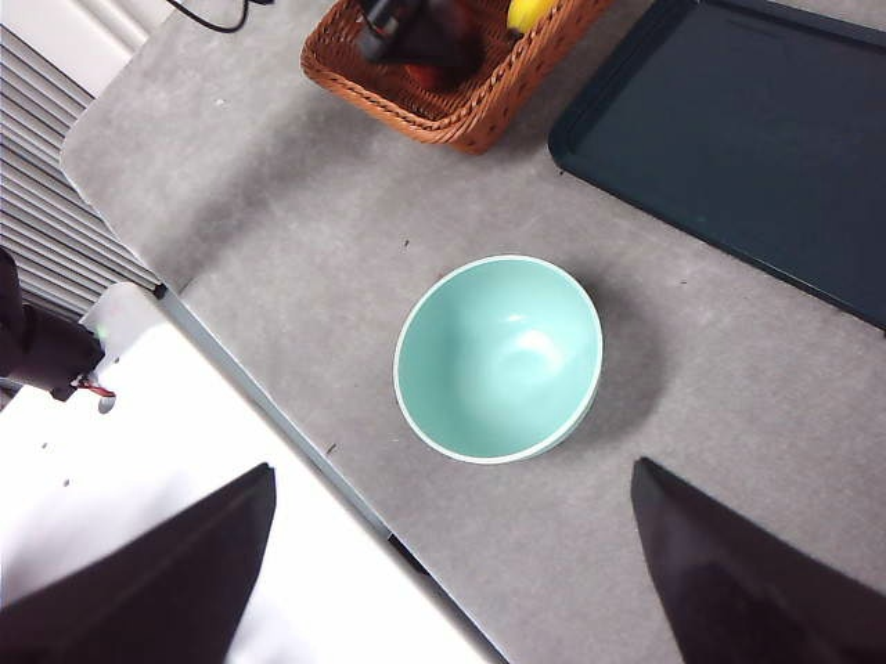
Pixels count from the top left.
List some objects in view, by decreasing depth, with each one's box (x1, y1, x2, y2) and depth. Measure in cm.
brown wicker basket: [300, 0, 612, 154], 40.6 cm
mint green bowl: [393, 256, 602, 463], 39.4 cm
dark rectangular tray: [550, 0, 886, 329], 38.7 cm

